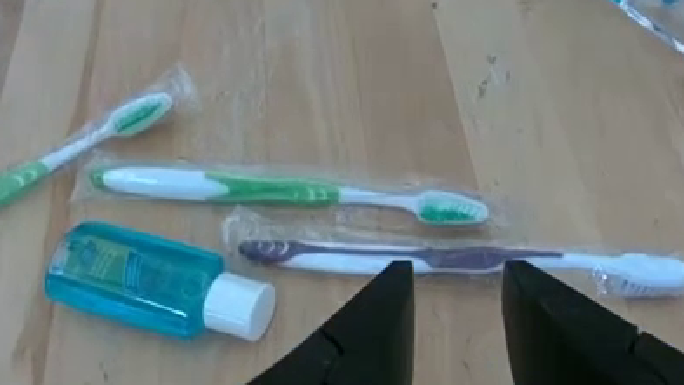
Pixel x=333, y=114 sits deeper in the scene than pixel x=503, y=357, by 0.07 meters.
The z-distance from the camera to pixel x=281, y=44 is 0.30 meters.
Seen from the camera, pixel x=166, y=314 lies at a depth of 0.22 meters.
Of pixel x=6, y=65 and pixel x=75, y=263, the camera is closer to pixel x=75, y=263.
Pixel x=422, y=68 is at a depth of 0.28 meters.
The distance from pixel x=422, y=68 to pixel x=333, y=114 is 0.05 meters.
